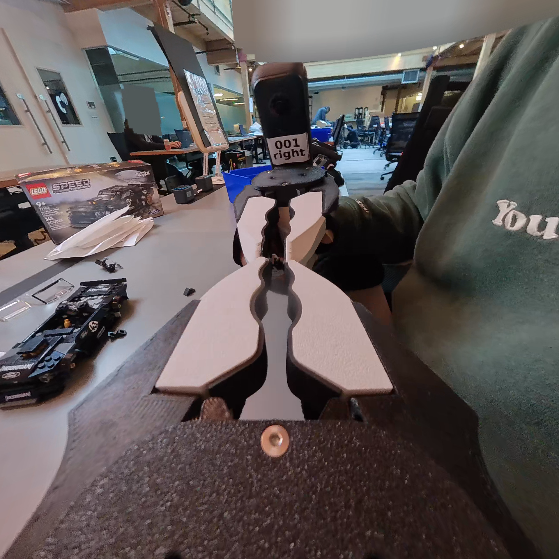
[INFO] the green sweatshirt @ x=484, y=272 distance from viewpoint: 16.2 centimetres
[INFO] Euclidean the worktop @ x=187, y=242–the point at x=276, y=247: 36.0 centimetres
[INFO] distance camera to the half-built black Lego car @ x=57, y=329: 26.1 centimetres
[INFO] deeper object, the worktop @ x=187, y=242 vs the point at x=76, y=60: The point at x=76, y=60
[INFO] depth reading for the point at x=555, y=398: 10.1 centimetres
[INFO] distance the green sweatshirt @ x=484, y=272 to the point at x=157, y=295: 37.8 centimetres
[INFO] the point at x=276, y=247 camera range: 23.1 centimetres
